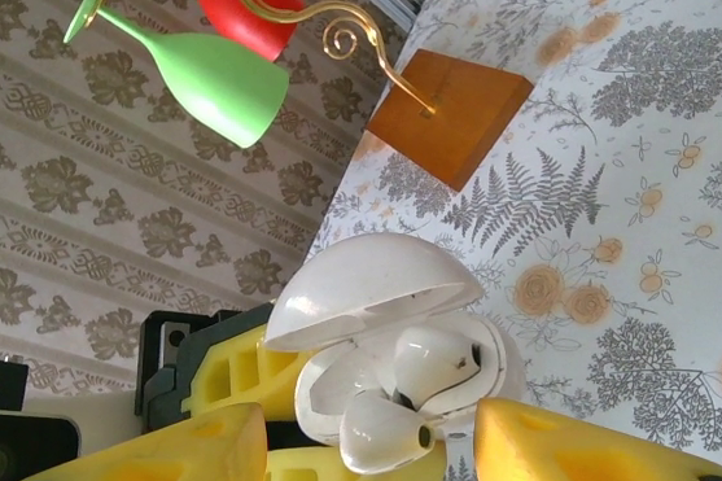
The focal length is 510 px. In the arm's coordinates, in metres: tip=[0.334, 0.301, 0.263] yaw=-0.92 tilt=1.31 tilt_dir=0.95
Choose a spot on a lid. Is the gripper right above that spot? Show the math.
Lid: pixel (373, 281)
Going straight down, the gripper lands at: (370, 425)
Gap right in the image ≈ 0.013 m
Gap up in the image ≈ 0.020 m
Image right, in the arm's axes = (cos(yaw), sin(yaw)) = (cos(-0.92), sin(-0.92)) = (0.606, -0.796)
Image up, in the arm's axes = (-sin(yaw), cos(yaw)) = (0.796, 0.606)
Move = gap right · image right + gap up · image up = 0.013 · (0.606, -0.796) + 0.020 · (0.796, 0.606) = (0.024, 0.002) m
Target = tip + move = (0.334, 0.301) + (0.024, 0.002) = (0.358, 0.303) m
Distance to move = √(0.024² + 0.002²) = 0.024 m
Lined up (within 0.02 m)? 0.024 ≥ 0.02, so no
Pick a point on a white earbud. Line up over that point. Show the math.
White earbud: pixel (436, 359)
Going straight down, the gripper lands at: (370, 425)
Gap right in the image ≈ 0.015 m
Gap up in the image ≈ 0.008 m
Image right, in the arm's axes = (cos(yaw), sin(yaw)) = (cos(-0.92), sin(-0.92)) = (0.606, -0.796)
Image up, in the arm's axes = (-sin(yaw), cos(yaw)) = (0.796, 0.606)
Move = gap right · image right + gap up · image up = 0.015 · (0.606, -0.796) + 0.008 · (0.796, 0.606) = (0.015, -0.007) m
Target = tip + move = (0.334, 0.301) + (0.015, -0.007) = (0.349, 0.294) m
Distance to move = √(0.015² + (-0.007)²) = 0.017 m
Already lined up (within 0.02 m)? 0.017 < 0.02, so yes
